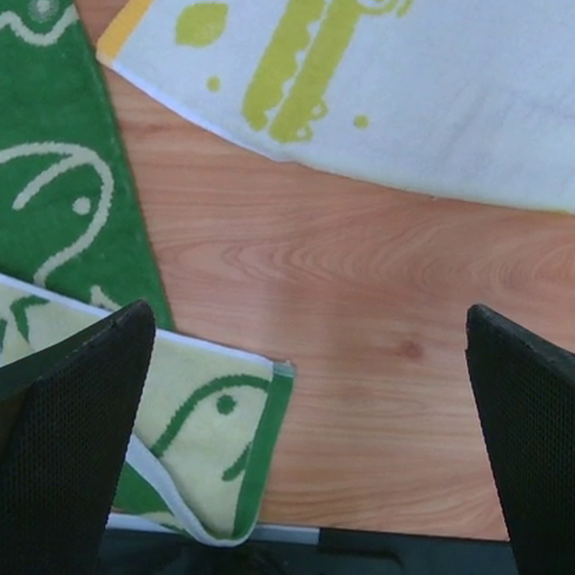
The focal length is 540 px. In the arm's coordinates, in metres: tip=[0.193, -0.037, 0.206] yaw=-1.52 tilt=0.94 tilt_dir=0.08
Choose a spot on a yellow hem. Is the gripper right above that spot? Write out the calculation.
Yellow hem: at (111, 42)
Going straight down, the gripper lands at: (322, 304)
Offset right in the picture ~ -0.141 m
Offset up in the picture ~ 0.171 m
Picture right, in the arm's axes = (cos(yaw), sin(yaw)) = (cos(-1.52), sin(-1.52)) = (0.051, -0.999)
Picture up, in the arm's axes = (-sin(yaw), cos(yaw)) = (0.999, 0.051)
Move = offset right * picture right + offset up * picture up = -0.141 * (0.051, -0.999) + 0.171 * (0.999, 0.051) = (0.164, 0.150) m
Target = tip + move = (0.193, -0.037) + (0.164, 0.150) = (0.357, 0.113) m
Length of the move = sqrt(0.164**2 + 0.150**2) = 0.222 m
Lined up (within 0.02 m)? 0.222 >= 0.02, so no
